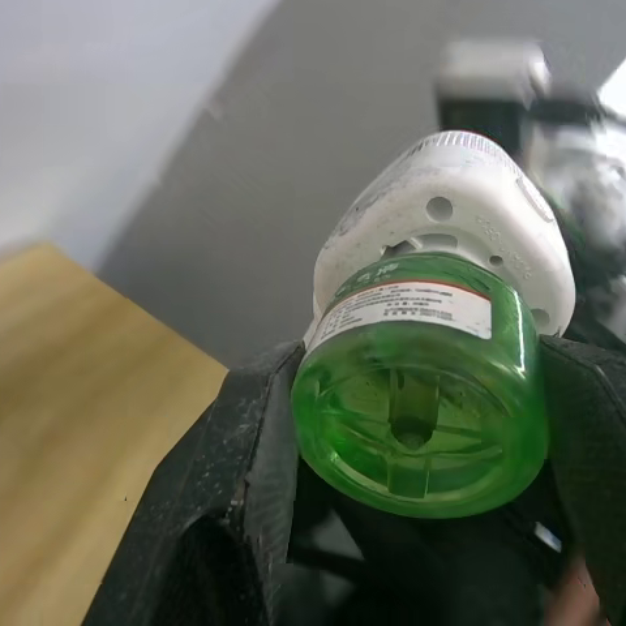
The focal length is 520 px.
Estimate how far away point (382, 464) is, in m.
0.098
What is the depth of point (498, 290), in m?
0.096
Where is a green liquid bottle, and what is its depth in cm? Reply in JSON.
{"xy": [419, 407], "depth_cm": 8.8}
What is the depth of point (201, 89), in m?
0.631
